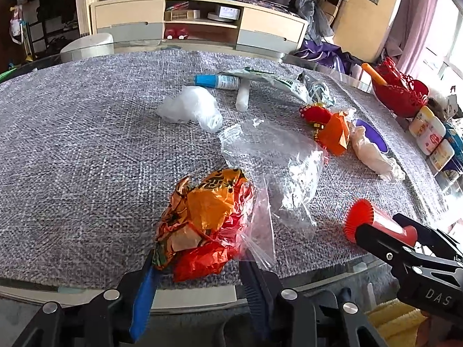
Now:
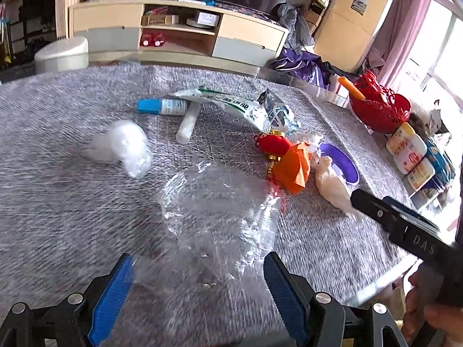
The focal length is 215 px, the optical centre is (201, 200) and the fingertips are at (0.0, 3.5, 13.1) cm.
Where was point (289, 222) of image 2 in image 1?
[337, 177]
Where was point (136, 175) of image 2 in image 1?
[210, 131]
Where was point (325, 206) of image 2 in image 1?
[363, 169]
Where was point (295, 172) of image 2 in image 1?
[338, 135]
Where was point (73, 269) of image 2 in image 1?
[156, 208]
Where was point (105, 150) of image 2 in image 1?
[177, 110]
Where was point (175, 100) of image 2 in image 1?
[229, 76]
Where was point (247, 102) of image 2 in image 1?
[290, 79]
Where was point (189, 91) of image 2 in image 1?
[238, 70]
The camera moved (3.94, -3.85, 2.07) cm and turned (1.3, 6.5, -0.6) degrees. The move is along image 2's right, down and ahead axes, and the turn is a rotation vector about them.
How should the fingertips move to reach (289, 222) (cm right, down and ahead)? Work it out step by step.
Same point in image 1: (337, 177)
Lens distortion: too large to triangulate
Depth ≈ 18.4 cm
Right of the camera ≈ 8.1 cm
Down from the camera ≈ 2.0 cm
Offset = (right, down, depth) − fingertips = (8.1, 2.0, 18.4) − (0.0, 3.5, 13.1) = (8.1, -1.5, 5.3) cm
Between the fingers? no
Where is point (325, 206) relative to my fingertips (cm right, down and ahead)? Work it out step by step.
Same point in image 1: (363, 169)
Lens distortion: too large to triangulate
Depth ≈ 20.8 cm
Right of the camera ≈ 13.7 cm
Down from the camera ≈ 0.7 cm
Offset = (right, down, depth) − fingertips = (13.7, 0.7, 20.8) − (0.0, 3.5, 13.1) = (13.7, -2.8, 7.7) cm
Between the fingers? no
